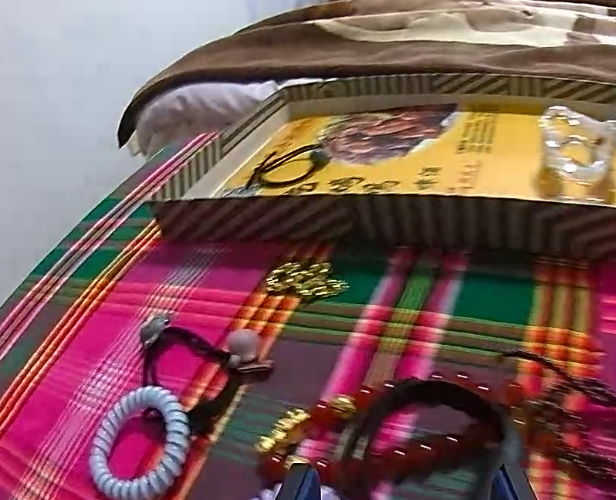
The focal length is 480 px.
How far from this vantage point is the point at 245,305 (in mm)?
249

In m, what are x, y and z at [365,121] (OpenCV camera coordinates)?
(0.048, -0.119, 0.425)

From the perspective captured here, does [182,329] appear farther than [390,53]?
No

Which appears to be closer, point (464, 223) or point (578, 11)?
point (464, 223)

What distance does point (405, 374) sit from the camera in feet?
0.606

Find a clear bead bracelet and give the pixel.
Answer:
(576, 153)

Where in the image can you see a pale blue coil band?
[140, 443]

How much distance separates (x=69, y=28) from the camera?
1.285 meters

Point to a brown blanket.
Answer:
[560, 26]

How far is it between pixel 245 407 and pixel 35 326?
0.202 metres

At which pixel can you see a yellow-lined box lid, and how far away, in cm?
[599,231], 20.0 cm

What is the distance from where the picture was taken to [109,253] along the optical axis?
0.351m

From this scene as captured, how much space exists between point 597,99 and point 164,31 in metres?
1.662

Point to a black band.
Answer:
(437, 481)

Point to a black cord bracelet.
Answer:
(282, 169)

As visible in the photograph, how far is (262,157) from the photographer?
0.412 m

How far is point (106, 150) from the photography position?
151.3 cm

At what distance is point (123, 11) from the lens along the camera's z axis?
4.764 ft

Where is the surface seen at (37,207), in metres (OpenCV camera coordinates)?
(-0.839, -0.176, 1.301)

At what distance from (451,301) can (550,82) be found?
0.275 m

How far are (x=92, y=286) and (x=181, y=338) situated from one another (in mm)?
121

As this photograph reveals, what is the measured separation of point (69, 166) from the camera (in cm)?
139.0
